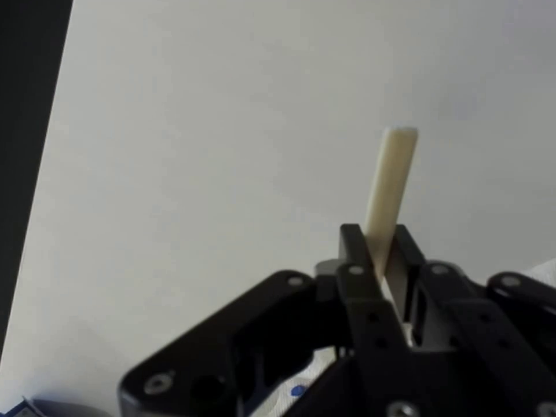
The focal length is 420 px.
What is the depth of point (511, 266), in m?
0.201
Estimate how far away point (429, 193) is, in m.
0.203
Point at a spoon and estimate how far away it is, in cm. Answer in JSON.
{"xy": [391, 180], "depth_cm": 14.6}
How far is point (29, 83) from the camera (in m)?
0.398
